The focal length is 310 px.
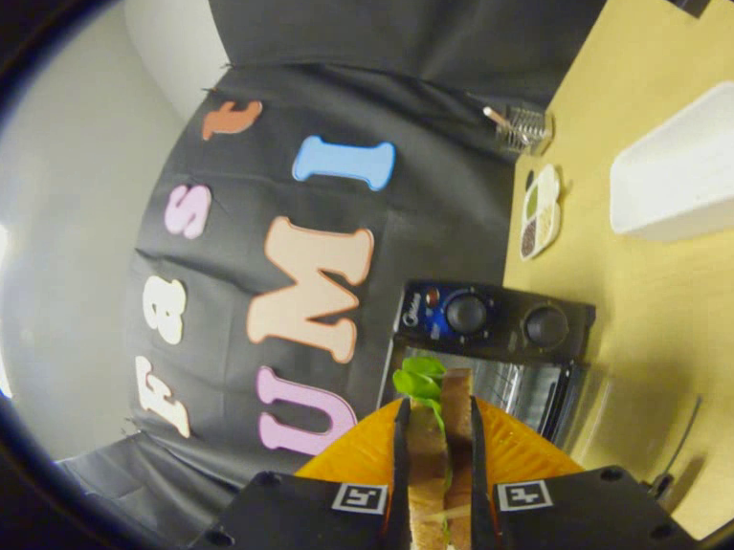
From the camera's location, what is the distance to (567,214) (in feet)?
1.363

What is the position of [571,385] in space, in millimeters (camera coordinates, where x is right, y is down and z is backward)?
(193, 128, -240)

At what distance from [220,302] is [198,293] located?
0.111 m

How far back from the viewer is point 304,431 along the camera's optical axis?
0.782 meters

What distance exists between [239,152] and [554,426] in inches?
46.93

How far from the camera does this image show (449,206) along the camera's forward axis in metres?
0.790

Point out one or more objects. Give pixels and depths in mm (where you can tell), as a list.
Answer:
- wire basket (523, 130)
- white tray (705, 165)
- dark cable (664, 481)
- wooden table (729, 321)
- black toaster oven (490, 350): 240 mm

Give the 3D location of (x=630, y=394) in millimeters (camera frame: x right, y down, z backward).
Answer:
(221, 125, -182)

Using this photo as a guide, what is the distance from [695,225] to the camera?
122 millimetres

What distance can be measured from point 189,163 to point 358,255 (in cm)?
88.4

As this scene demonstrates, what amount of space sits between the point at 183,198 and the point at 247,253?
0.454 m

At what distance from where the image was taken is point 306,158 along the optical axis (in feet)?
2.966

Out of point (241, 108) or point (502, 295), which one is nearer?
point (502, 295)

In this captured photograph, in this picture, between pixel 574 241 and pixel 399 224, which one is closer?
pixel 574 241

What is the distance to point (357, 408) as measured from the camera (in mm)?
760

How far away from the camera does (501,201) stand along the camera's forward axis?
0.755 metres

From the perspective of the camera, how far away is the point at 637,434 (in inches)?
5.85

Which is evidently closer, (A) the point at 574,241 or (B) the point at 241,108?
(A) the point at 574,241
